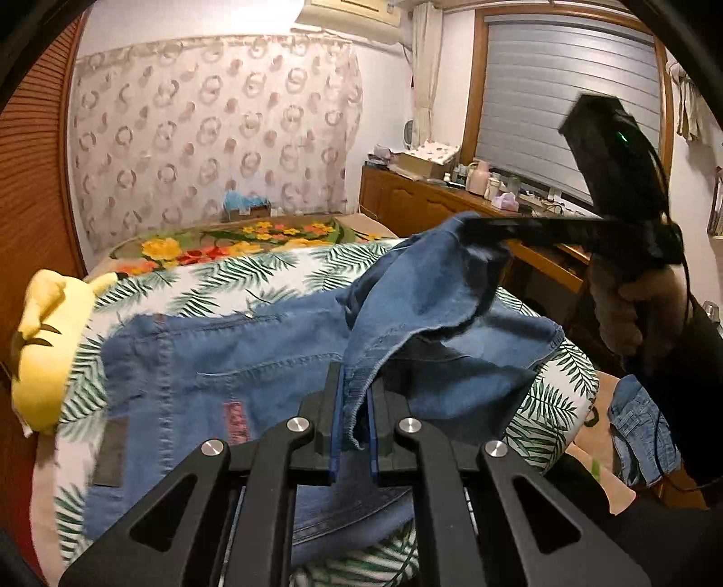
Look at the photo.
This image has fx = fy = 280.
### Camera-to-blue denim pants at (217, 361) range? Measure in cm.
21.7cm

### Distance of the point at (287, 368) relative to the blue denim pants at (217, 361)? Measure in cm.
6.2cm

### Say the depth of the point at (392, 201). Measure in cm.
197.9cm

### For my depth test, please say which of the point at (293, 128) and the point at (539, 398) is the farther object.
The point at (293, 128)

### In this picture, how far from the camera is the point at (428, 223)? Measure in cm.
174.6cm

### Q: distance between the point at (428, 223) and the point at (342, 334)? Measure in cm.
165.7cm

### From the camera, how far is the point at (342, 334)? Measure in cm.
26.7cm

